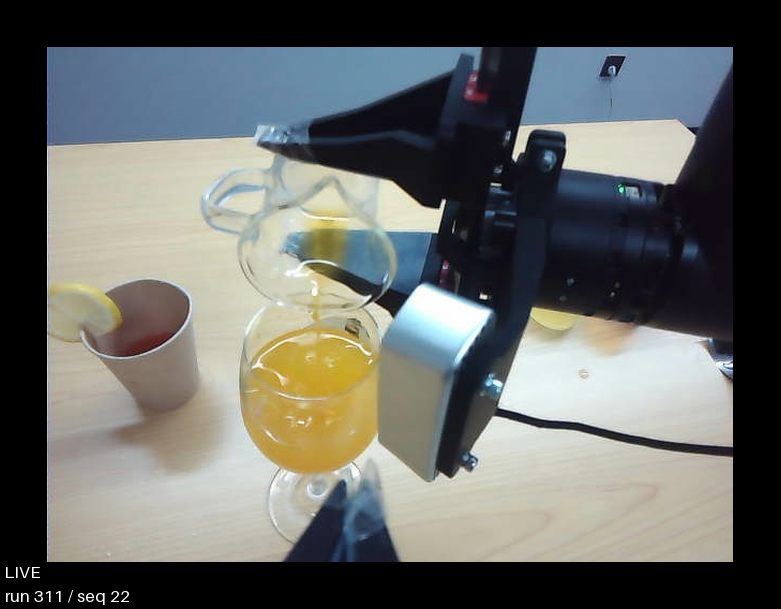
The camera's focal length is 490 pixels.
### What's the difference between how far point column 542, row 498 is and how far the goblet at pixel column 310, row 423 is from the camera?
16.6 centimeters.

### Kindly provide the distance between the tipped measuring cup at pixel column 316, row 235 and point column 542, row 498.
31.4 centimeters.

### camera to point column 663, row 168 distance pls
76.7 centimeters.

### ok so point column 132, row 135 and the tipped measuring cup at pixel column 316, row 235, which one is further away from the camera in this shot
Point column 132, row 135.

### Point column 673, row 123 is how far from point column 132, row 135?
161.7 centimeters.

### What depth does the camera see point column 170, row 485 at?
37.0 centimeters.

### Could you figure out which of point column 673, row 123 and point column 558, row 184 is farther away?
Point column 673, row 123.

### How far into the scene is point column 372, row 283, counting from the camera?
19.8 centimeters.

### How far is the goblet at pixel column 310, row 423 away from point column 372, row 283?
7.9 centimeters.

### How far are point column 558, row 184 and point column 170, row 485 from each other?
35.0 centimeters.

